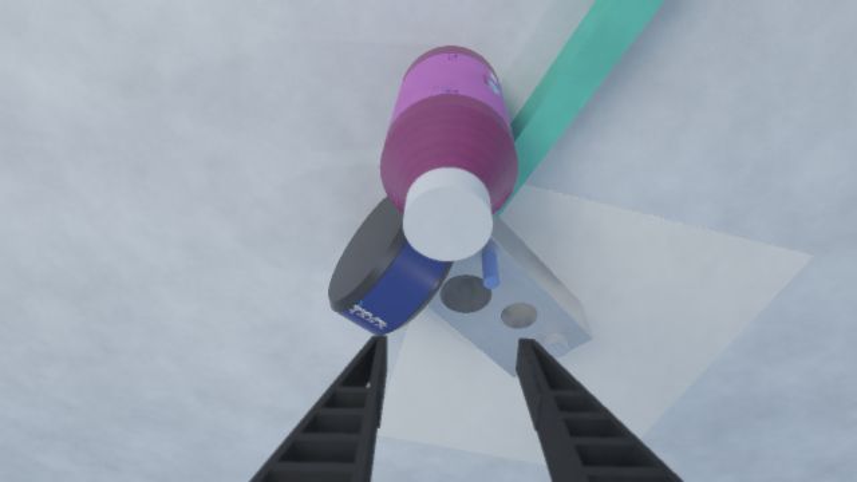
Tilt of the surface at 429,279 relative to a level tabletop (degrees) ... 37°
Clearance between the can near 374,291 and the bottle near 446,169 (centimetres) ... 1.2 cm
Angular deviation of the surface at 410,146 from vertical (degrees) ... 31°
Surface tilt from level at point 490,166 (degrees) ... 59°
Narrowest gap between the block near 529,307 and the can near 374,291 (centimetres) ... 0.4 cm
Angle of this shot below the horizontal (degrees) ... 54°
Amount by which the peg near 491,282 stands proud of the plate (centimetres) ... 2.4 cm
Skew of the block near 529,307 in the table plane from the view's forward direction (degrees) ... 46°
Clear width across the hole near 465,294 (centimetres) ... 3.3 cm
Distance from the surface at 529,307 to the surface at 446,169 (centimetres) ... 18.7 cm
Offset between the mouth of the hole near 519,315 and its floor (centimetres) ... 1.5 cm
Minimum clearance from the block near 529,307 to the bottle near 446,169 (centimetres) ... 3.9 cm
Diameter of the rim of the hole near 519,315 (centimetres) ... 2.4 cm
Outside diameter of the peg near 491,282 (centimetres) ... 0.9 cm
